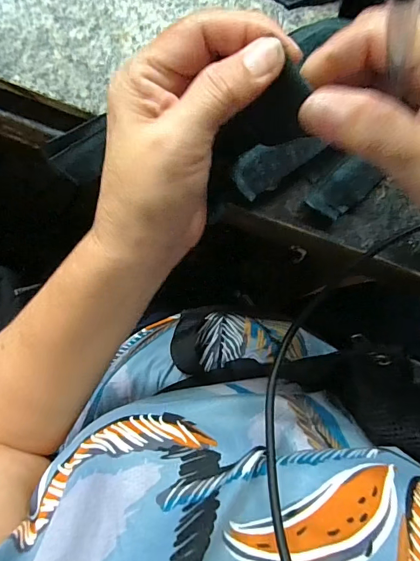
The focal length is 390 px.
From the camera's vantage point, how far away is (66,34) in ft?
0.843

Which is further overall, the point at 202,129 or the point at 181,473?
the point at 181,473

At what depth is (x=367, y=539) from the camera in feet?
0.659

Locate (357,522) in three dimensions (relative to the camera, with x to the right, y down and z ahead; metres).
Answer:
(0.075, 0.123, 0.209)

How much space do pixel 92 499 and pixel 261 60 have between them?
207 millimetres

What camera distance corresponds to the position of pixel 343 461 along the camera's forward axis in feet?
0.786

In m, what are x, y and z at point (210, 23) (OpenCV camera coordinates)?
(0.000, -0.103, 0.154)

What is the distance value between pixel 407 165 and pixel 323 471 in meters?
0.173

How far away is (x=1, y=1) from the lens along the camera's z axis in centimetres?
25.0

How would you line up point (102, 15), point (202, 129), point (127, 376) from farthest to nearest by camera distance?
point (127, 376), point (102, 15), point (202, 129)

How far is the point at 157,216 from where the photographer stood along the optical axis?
0.172 meters

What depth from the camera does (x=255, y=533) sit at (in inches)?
8.20

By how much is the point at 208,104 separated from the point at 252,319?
28.1 cm

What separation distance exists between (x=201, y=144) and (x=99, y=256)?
2.96 inches

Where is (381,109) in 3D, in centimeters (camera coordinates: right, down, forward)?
(6.3, -6.3, 14.7)

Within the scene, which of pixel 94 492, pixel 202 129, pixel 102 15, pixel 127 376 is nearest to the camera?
pixel 202 129

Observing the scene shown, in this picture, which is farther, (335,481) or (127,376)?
(127,376)

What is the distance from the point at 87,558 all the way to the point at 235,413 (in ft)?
0.417

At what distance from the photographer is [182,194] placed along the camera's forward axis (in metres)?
0.166

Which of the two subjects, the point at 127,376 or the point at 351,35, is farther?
the point at 127,376

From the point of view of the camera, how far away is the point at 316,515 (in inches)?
8.45

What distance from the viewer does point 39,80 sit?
0.838 ft

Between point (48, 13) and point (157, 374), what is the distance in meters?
0.293
